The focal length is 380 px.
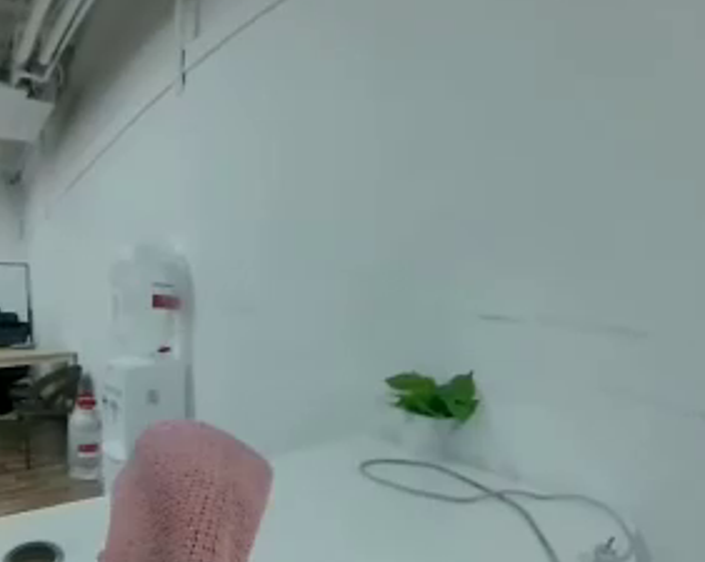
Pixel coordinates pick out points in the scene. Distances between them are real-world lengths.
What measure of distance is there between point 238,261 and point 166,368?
52.6 cm

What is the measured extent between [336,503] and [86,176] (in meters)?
2.901

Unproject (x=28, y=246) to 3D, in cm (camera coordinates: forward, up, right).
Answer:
(371.5, 75.3, -379.5)

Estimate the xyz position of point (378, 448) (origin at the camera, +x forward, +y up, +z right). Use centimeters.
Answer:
(80.4, -35.7, 7.3)

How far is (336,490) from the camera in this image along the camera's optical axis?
0.541 m

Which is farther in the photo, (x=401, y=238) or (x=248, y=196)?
(x=248, y=196)

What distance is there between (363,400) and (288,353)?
294 millimetres

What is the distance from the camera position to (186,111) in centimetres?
163.9

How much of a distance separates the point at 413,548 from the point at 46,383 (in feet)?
9.282

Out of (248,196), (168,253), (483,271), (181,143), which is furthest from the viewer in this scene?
(181,143)

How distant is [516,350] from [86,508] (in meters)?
0.812

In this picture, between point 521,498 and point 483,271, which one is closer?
point 521,498

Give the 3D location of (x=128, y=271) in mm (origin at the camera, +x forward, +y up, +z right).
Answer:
(1350, 88, -847)

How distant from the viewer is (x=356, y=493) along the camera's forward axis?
54.3 centimetres

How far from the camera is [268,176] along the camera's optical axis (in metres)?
1.275

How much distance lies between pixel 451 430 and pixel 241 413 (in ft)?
2.457

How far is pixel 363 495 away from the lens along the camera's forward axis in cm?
54.2

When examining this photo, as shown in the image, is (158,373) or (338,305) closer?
(338,305)

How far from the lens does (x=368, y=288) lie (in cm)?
100.9

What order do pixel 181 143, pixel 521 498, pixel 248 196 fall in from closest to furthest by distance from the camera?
1. pixel 521 498
2. pixel 248 196
3. pixel 181 143

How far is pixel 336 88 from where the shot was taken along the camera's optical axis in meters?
1.150

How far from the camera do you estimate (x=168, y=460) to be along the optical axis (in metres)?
0.099

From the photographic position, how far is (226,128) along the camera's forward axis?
1.449 m
